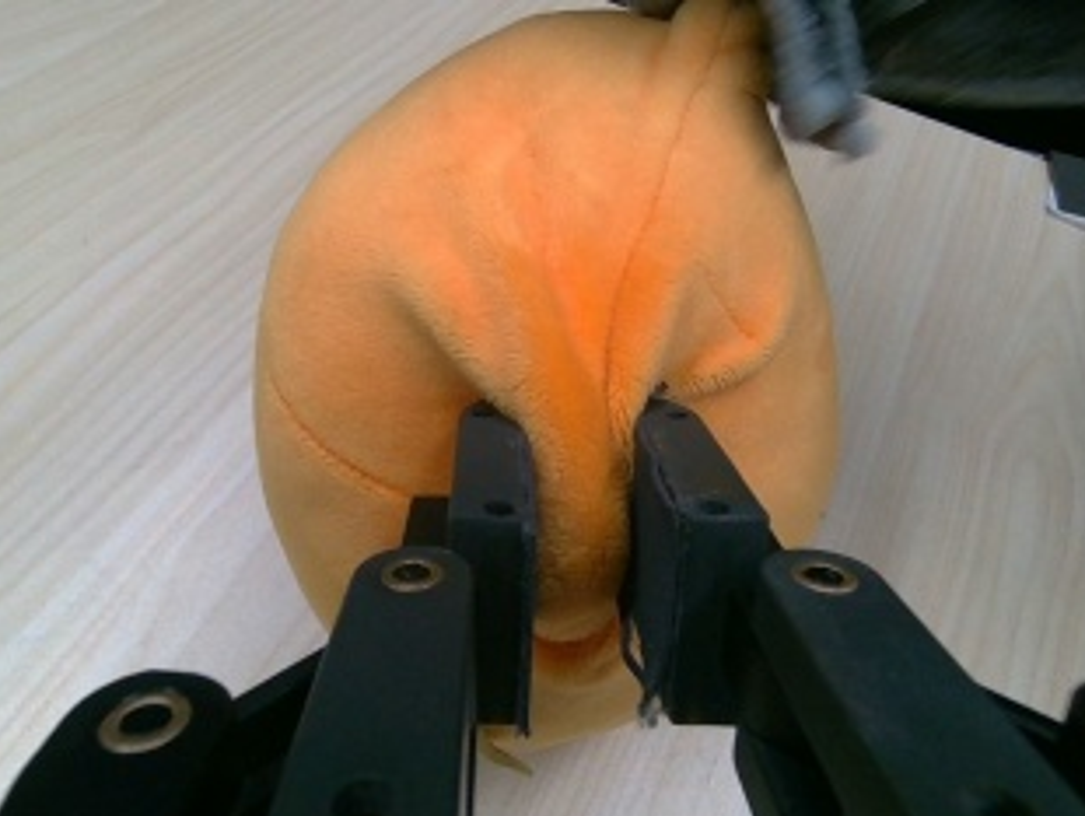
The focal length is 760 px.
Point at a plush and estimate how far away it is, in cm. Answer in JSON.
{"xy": [547, 257], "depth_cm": 9.4}
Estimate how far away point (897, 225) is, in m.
0.318
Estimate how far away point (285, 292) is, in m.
0.103
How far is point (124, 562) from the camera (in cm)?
20.2
